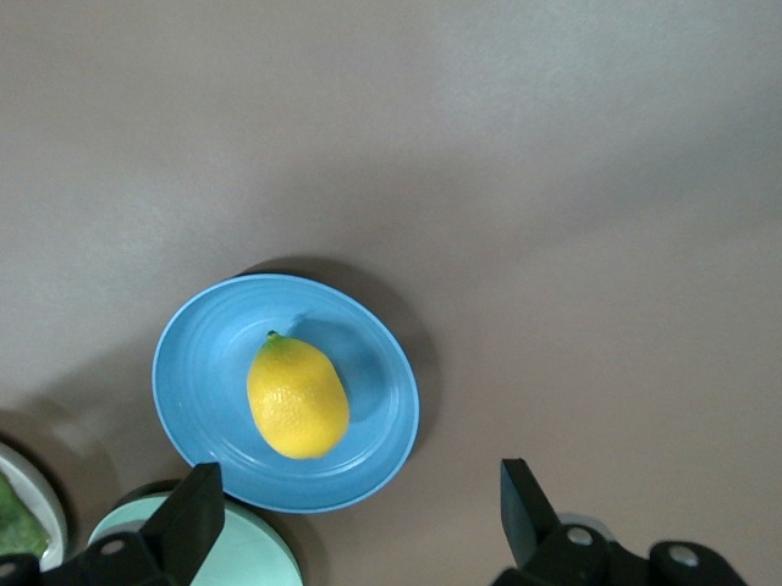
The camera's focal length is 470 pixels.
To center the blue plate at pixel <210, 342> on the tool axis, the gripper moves 12 cm to the left and 0 cm up.
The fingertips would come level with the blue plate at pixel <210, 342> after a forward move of 19 cm.
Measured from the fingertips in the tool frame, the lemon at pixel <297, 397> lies 5 cm to the left, 2 cm down and 13 cm forward.
